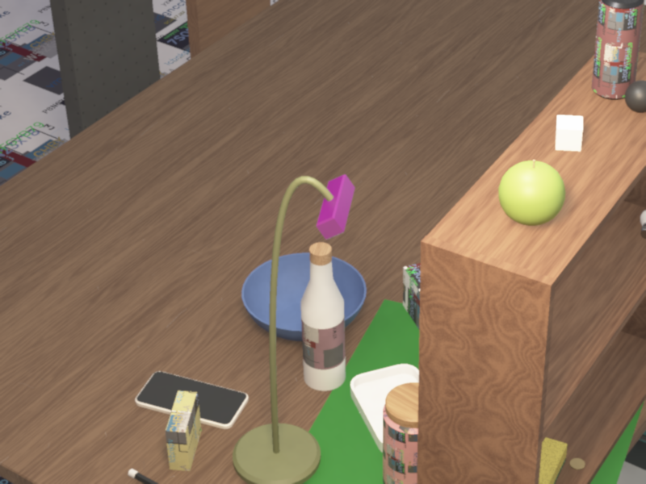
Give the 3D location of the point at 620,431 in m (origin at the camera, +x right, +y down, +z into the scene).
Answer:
(0.405, 0.258, 2.081)

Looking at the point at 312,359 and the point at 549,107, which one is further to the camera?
the point at 312,359

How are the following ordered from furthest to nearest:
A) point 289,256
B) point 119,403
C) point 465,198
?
point 289,256, point 119,403, point 465,198

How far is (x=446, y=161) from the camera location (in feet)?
8.657

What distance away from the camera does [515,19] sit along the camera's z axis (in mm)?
3035

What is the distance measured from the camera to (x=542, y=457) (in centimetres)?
200.0

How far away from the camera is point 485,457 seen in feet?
5.929

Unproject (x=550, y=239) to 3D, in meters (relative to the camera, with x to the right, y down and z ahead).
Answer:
(0.249, -0.002, 1.672)

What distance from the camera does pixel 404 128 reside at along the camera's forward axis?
272.6 cm

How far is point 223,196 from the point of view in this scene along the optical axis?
2572mm

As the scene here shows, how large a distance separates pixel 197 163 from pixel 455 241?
1.054 m

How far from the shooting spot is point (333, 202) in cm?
178.1

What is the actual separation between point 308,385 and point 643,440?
1032 millimetres

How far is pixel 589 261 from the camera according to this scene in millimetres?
2011

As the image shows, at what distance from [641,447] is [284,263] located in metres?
0.994

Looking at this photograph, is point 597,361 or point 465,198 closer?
point 465,198

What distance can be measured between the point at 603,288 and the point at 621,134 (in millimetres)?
229
